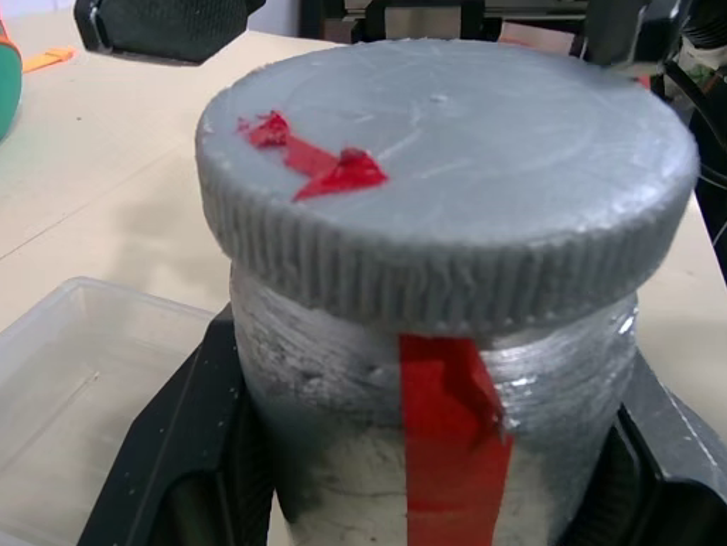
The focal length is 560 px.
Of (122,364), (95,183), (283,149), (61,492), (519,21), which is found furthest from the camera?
(95,183)

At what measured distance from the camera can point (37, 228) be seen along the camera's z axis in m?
0.329

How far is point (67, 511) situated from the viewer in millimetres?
187

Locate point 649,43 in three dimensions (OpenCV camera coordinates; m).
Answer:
(0.033, -0.027, 0.064)

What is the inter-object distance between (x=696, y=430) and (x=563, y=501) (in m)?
0.017

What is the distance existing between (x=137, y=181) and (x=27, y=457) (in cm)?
22.5

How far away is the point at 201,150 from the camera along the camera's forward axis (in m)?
0.058

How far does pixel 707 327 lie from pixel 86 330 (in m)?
0.324

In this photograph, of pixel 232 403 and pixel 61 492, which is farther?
pixel 61 492

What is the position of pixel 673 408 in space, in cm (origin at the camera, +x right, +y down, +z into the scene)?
(3.7, 1.6, 6.5)

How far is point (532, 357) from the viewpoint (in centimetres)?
5.3

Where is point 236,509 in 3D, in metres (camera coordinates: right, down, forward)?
(-0.015, 0.027, 0.064)

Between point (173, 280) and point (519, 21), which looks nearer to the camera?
point (519, 21)

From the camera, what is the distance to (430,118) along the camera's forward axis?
0.059m

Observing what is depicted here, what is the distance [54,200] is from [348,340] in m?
0.364

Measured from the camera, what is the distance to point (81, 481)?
0.197 metres

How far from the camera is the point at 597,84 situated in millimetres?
64

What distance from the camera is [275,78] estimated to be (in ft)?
0.218

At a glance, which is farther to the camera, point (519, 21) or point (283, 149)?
point (519, 21)

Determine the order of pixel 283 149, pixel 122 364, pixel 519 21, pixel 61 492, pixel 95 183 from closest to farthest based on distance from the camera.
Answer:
pixel 283 149 → pixel 519 21 → pixel 61 492 → pixel 122 364 → pixel 95 183

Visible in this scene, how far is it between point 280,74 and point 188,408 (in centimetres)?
4.1

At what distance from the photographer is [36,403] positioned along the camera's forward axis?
222 millimetres
